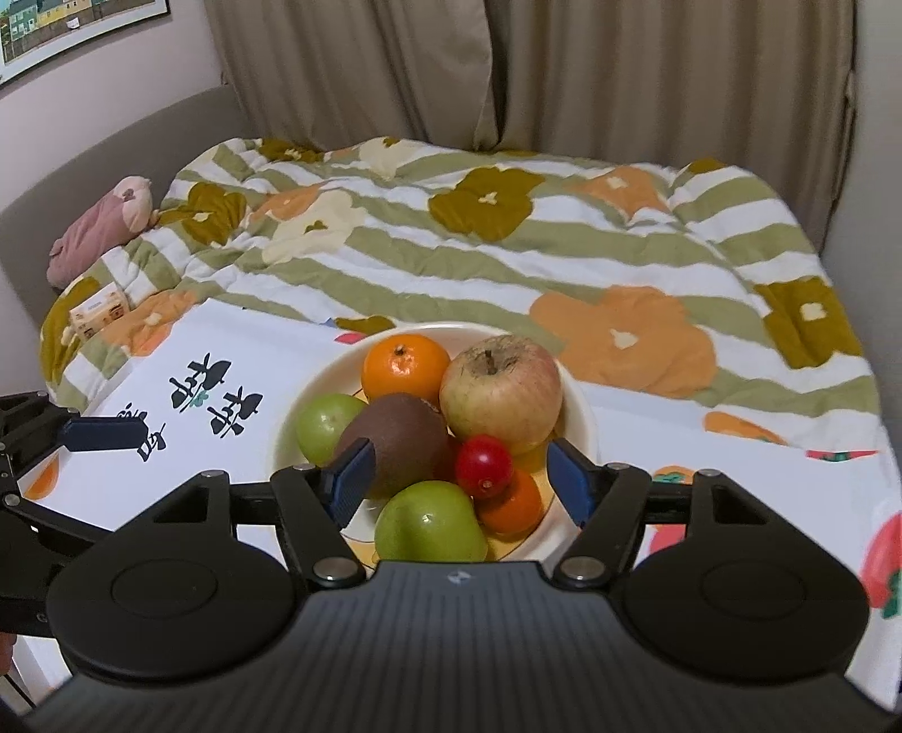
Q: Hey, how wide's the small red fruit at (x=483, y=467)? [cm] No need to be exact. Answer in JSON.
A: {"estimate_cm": 3}
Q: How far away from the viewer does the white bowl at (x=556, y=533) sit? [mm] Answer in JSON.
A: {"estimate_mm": 189}
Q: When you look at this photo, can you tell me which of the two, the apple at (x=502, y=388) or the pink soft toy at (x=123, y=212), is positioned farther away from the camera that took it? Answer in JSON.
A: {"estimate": "pink soft toy"}
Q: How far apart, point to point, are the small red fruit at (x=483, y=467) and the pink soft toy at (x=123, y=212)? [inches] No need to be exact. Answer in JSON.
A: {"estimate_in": 46}
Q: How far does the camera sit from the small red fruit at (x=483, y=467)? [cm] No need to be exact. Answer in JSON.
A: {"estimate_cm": 19}
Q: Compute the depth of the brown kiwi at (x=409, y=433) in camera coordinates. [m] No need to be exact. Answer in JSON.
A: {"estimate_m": 0.21}
